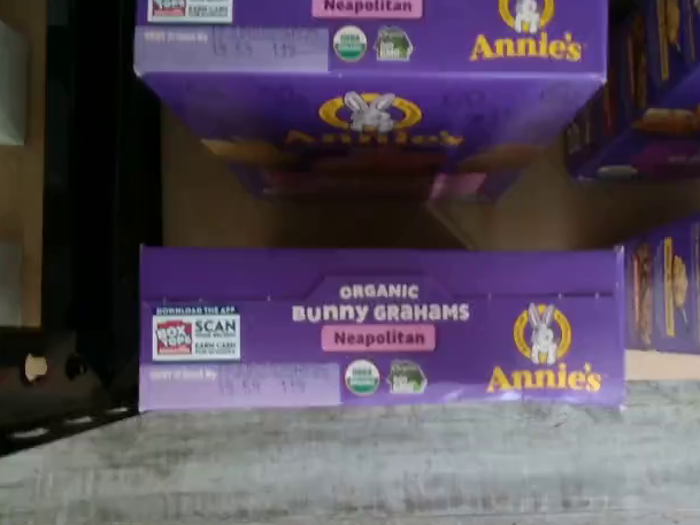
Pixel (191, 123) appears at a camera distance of 0.250 m.
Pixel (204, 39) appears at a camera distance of 0.201 m.
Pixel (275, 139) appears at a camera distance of 0.268 m.
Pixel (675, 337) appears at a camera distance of 0.239 m.
